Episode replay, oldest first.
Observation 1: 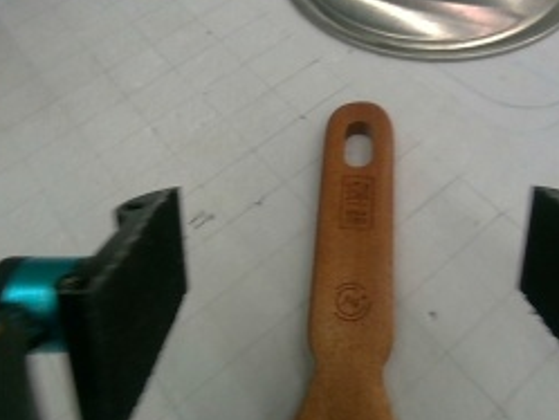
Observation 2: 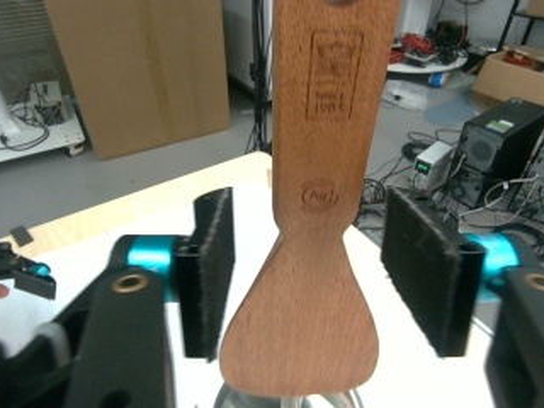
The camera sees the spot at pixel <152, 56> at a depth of 176.4 centimetres.
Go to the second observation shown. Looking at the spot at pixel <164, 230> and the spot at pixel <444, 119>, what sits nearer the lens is the spot at pixel <164, 230>.
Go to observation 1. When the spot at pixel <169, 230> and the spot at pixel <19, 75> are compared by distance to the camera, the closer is the spot at pixel <169, 230>.
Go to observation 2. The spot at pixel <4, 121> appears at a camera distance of 191.3 centimetres.
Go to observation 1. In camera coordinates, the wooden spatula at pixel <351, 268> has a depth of 14.8 centimetres.
